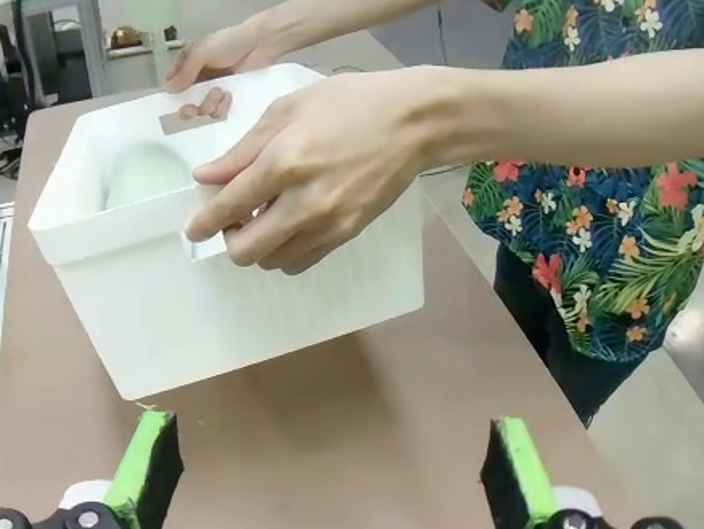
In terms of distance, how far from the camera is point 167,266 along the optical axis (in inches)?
15.44

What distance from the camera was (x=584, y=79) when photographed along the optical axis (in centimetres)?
32.4

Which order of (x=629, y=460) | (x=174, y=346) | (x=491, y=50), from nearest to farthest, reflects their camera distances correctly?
(x=174, y=346) → (x=629, y=460) → (x=491, y=50)

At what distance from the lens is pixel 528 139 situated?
32.6 cm

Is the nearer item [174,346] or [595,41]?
[174,346]

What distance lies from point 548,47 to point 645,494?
4.555ft

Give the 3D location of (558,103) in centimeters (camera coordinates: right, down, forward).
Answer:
(12.3, -9.3, 31.9)

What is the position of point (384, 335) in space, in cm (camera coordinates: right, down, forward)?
(3.8, 8.1, 66.1)

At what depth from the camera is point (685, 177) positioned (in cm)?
54.3

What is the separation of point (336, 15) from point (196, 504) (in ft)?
1.778

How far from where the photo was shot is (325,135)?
0.301 meters

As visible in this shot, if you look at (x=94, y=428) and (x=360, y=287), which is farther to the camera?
(x=94, y=428)

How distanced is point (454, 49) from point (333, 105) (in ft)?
11.149

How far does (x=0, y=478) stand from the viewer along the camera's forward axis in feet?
1.579

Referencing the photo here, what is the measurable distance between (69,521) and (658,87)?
1.228ft

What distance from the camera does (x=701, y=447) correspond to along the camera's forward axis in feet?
5.144

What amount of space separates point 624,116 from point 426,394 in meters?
0.375

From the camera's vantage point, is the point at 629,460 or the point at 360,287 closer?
the point at 360,287

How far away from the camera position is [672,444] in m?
1.577

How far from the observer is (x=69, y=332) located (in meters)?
0.622

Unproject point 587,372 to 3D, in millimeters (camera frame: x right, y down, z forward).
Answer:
(357, 162, 818)

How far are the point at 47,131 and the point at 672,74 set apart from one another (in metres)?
0.962

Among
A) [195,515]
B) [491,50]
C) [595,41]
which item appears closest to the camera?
[195,515]
